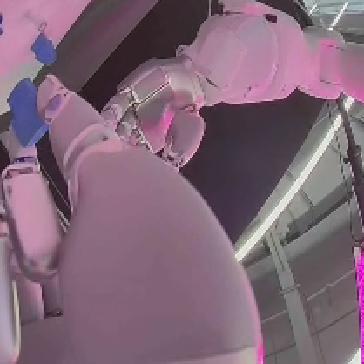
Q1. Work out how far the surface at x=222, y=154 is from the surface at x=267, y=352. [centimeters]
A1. Close to 210.6 centimeters.

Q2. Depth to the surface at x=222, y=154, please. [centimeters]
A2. Somewhere near 131.9 centimeters.

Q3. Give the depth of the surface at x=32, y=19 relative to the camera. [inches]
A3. I'd say 5.6 inches.

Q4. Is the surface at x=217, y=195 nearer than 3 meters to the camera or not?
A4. yes

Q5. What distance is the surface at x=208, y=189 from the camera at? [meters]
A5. About 1.350 meters.

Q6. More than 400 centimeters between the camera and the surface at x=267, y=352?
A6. no

